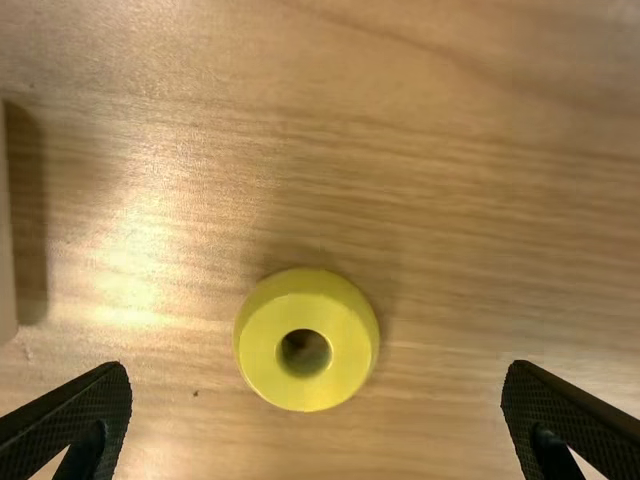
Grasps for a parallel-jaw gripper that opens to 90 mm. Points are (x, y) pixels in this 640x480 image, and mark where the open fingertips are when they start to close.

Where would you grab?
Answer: [[207, 319], [405, 333]]

